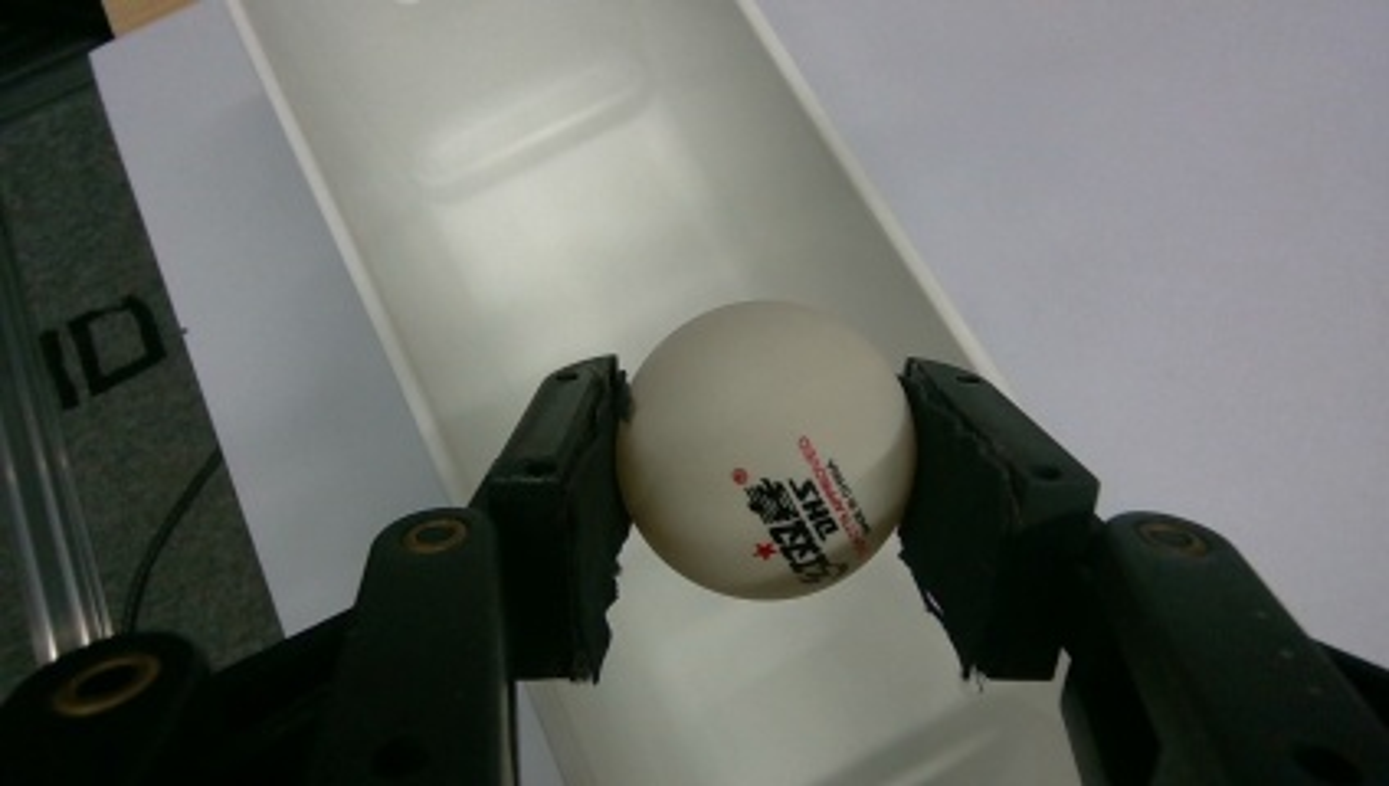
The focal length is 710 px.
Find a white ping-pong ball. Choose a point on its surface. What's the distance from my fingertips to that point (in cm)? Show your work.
Where the fingertips would meet: at (759, 434), depth: about 11.2 cm
White ping-pong ball: at (764, 447), depth: about 8.6 cm
Ahead = object depth - fingertip depth = 8.6 - 11.2 = -2.6 cm
Right of the fingertips: about -0.2 cm
Down from the fingertips: about 0.0 cm
Total distance = sqrt(ahead^2 + right^2 + down^2) = sqrt((-2.6)^2 + (-0.2)^2 + 0.0^2) = 2.6 cm
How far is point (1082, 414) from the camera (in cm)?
21.0
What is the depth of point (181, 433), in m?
1.011
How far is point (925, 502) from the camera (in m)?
0.091
